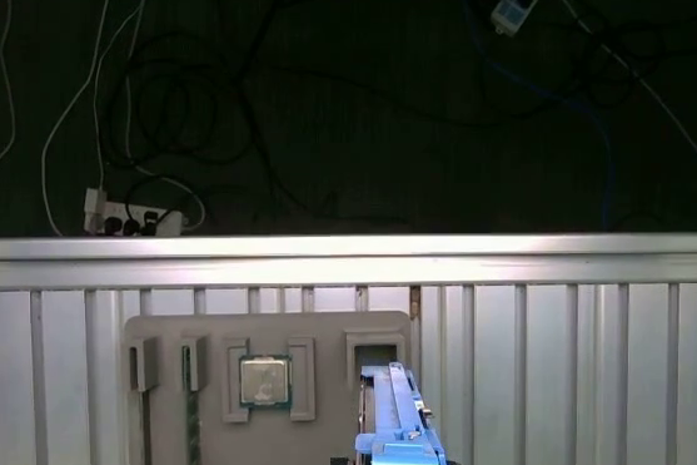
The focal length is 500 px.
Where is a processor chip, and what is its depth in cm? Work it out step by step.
Location: (263, 374)
Endpoints: (240, 381), (289, 381)
Size in pixels = 289 − 240 = 49 px
True size ≈ 3.4 cm
Distance from the camera = focal length × true size ÷ size in pixels = 500 × 3.4 ÷ 49 = 34.7 cm
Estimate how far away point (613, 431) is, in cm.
38.1
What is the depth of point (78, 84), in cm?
117.3
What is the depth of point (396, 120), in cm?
119.7
